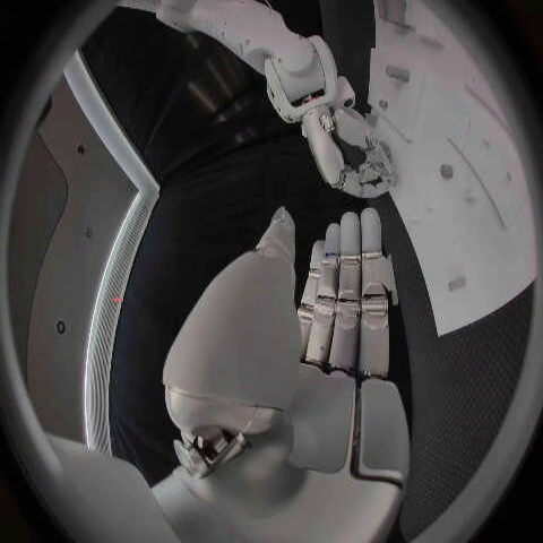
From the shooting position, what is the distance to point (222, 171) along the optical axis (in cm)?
127.4

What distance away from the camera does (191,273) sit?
0.937 meters

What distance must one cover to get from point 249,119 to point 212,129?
1.194 ft

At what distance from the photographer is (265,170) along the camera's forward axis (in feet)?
3.784

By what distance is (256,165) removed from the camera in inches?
47.28

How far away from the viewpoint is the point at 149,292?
3.149ft

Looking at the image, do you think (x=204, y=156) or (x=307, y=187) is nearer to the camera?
(x=307, y=187)

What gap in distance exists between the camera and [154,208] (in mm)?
1341

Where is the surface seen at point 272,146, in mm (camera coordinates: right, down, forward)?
(-13, -943, 1272)

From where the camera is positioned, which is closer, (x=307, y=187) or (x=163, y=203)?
(x=307, y=187)

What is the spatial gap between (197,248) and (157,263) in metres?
0.415

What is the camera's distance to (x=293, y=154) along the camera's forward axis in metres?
1.171

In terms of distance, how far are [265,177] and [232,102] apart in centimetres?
68.7

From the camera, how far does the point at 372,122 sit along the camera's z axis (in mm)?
269

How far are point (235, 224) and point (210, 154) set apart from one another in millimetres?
866

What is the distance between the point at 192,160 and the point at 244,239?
3.568ft

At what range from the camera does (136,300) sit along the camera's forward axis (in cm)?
96.1

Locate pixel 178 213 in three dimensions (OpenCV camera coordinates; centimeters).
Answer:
(-86.1, -42.1, 119.8)

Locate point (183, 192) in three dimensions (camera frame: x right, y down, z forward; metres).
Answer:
(-0.884, -0.621, 1.293)

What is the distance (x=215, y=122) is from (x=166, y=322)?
1423 millimetres
